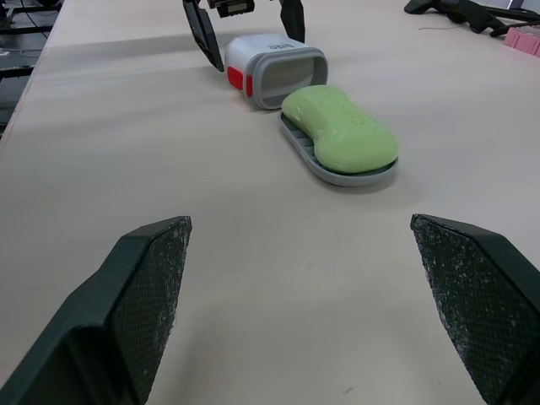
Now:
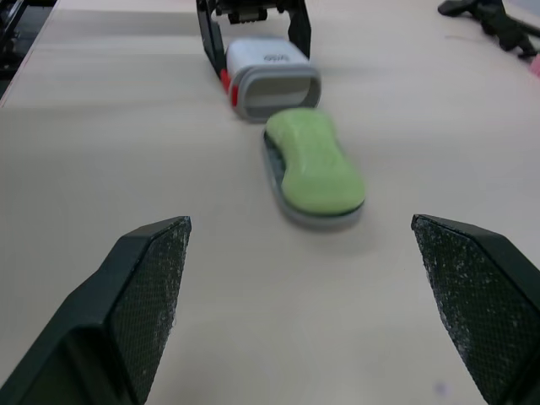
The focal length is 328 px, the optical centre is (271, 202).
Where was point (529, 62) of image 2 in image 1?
[502, 39]
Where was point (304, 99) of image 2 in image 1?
[311, 82]
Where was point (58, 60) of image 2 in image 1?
[59, 86]
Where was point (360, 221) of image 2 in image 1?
[397, 177]
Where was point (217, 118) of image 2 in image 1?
[228, 114]
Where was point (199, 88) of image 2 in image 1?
[203, 92]
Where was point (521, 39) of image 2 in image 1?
[489, 19]
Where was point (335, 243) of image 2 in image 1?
[378, 198]
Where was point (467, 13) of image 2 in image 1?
[432, 9]
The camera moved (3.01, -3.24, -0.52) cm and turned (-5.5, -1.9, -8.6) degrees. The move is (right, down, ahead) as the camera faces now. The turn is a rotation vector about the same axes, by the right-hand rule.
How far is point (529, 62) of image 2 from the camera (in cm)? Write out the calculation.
Same point in image 1: (502, 39)
Lens distortion: small
With the camera's turn undone = (502, 39) rotated by (5.5, 1.9, 8.6) degrees = (557, 34)
Disparity in x = 557 - 529 = 28 px
Pixels from centre = 557 - 271 = 286 px
Depth = (focal length * move right - pixels from centre * move ahead) / disparity = (328 * 3.01 - 286 * (-0.52)) / 28 = (987.28 - (-148.72)) / 28 = 1136 / 28 = 40.6 cm
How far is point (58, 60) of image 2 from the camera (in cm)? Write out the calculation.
Same point in image 1: (59, 86)
Lens distortion: small
With the camera's turn undone = (59, 86) rotated by (5.5, 1.9, 8.6) degrees = (88, 21)
Disparity in y = 21 - 60 = -39 px
Pixels from centre = 21 - 202 = -181 px
Depth = (focal length * move down - pixels from centre * move ahead) / disparity = (328 * (-3.24) - (-181) * (-0.52)) / (-39) = (-1062.72 - 94.12) / (-39) = -1156.84 / (-39) = 29.7 cm
